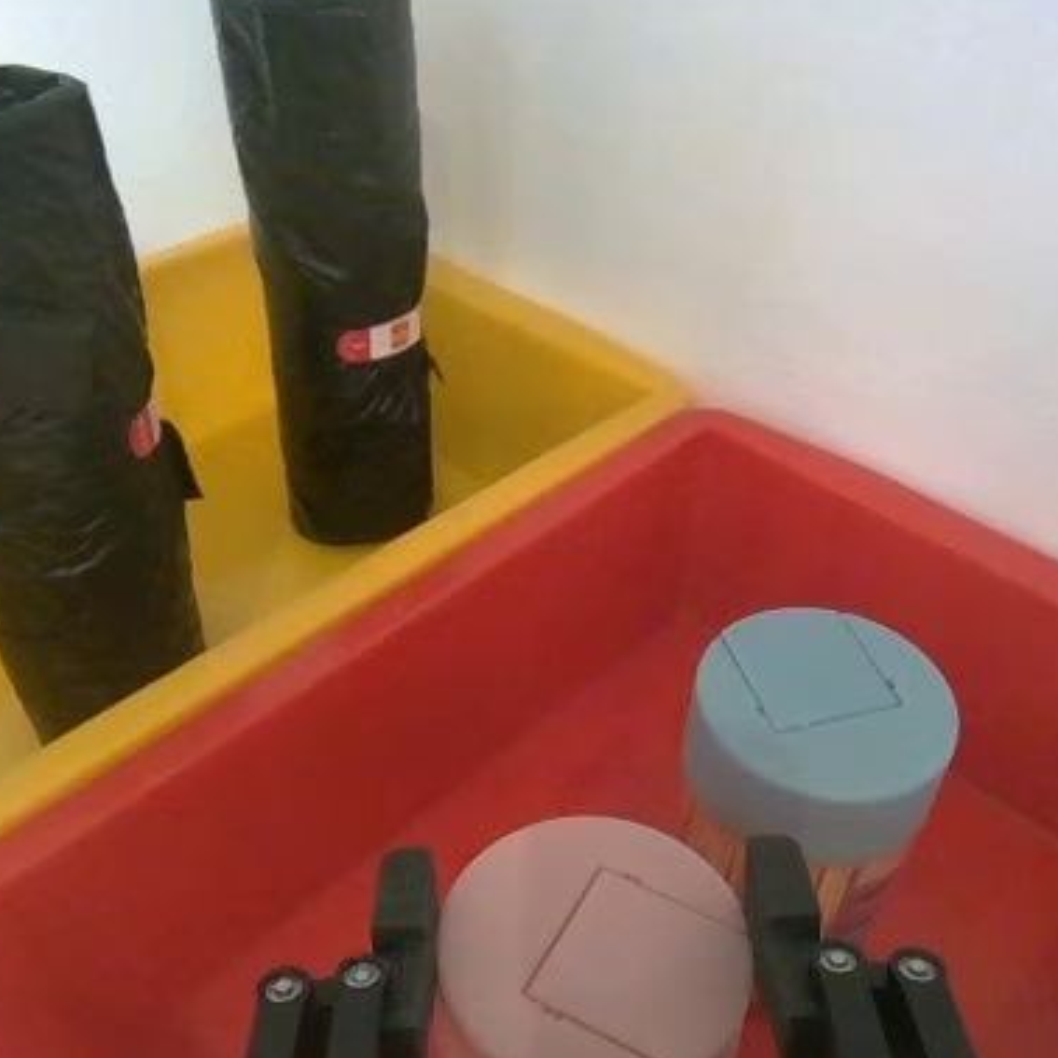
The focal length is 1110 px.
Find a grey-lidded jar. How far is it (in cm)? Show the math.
Position in the image: (821, 715)
Opposite edges: (695, 682), (941, 785)
Apparent size = √((941 − 695)² + (785 − 682)²) = 267 px
True size ≈ 4.6 cm
Depth = focal length × true size ÷ apparent size = 1110 × 4.6 ÷ 267 = 19.1 cm
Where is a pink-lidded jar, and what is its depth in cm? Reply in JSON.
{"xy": [580, 995], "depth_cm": 15.2}
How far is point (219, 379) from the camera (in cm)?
38.0
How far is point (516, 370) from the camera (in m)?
0.334
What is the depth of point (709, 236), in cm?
28.6
